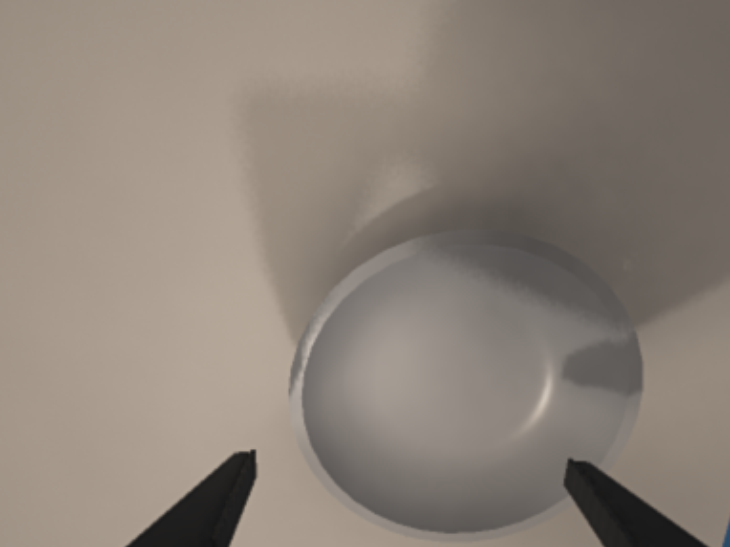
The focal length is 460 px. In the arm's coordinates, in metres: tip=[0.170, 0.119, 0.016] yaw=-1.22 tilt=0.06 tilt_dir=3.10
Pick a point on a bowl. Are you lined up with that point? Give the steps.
Bowl: at (463, 385)
Where the gripper would land: (404, 396)
Offset right in the image ≈ 0.015 m
Offset up in the image ≈ 0.004 m
Image right, in the arm's axes = (cos(yaw), sin(yaw)) = (cos(-1.22), sin(-1.22)) = (0.344, -0.939)
Image up, in the arm's axes = (-sin(yaw), cos(yaw)) = (0.939, 0.344)
Move = offset right · image right + offset up · image up = 0.015 · (0.344, -0.939) + 0.004 · (0.939, 0.344) = (0.009, -0.013) m
New position = tip + move = (0.170, 0.119) + (0.009, -0.013) = (0.179, 0.106) m
Distance to move = √(0.009² + (-0.013)²) = 0.016 m
Lined up (within 0.02 m)? 0.016 < 0.02, so yes
